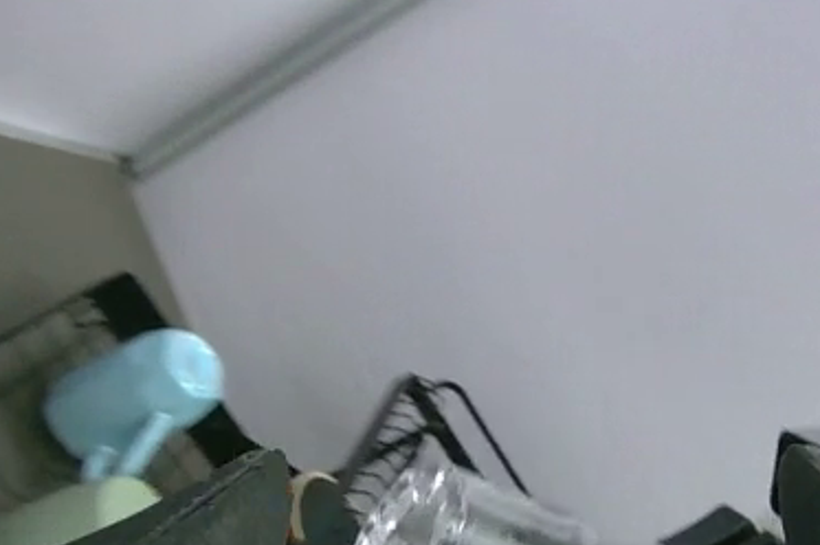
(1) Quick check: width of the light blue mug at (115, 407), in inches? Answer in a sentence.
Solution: A gripper closing on the light blue mug at (115, 407) needs an opening of about 3.1 inches.
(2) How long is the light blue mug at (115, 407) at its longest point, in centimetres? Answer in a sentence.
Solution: The span of the light blue mug at (115, 407) along its longest direction is 12.8 centimetres.
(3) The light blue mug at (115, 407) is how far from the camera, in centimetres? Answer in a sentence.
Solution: Relative to the camera, the light blue mug at (115, 407) sits at a depth of 63.1 centimetres.
